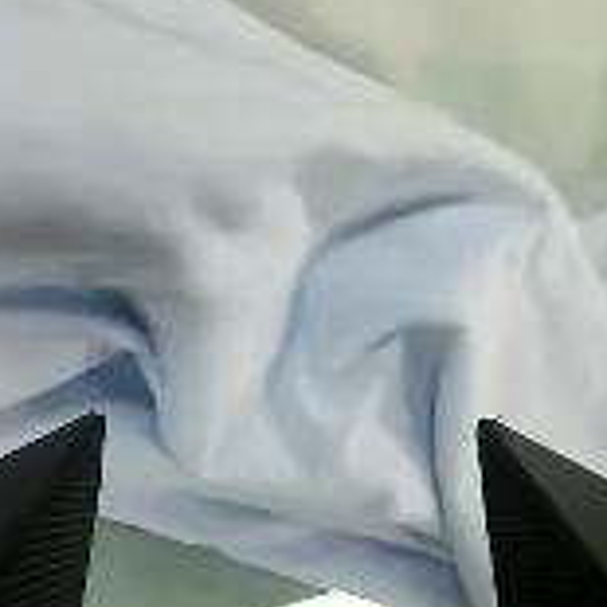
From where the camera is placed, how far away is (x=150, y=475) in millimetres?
257

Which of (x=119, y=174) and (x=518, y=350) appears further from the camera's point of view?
(x=518, y=350)

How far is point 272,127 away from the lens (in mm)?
256

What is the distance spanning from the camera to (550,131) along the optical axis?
1.025 feet

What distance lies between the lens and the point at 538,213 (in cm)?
31.5

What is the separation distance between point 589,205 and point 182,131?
160 millimetres

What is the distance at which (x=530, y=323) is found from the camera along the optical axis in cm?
32.4

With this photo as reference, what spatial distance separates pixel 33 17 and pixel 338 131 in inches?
3.54

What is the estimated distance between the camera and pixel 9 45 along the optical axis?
0.21 meters

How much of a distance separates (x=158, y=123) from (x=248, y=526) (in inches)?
4.74

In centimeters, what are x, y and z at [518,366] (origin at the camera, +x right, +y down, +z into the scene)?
(7.4, 2.2, 32.4)

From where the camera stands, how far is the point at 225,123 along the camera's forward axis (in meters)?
0.25

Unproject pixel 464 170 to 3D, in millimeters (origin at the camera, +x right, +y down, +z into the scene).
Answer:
(50, -42, 294)

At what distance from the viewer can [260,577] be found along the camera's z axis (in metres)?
0.28

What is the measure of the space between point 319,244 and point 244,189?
0.03m

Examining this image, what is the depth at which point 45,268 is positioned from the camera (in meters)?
0.23

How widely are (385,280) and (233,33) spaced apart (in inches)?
3.48

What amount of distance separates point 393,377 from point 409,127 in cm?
7.8

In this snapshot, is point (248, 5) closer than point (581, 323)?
Yes

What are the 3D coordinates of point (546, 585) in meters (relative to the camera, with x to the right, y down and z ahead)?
(0.024, 0.028, 0.094)
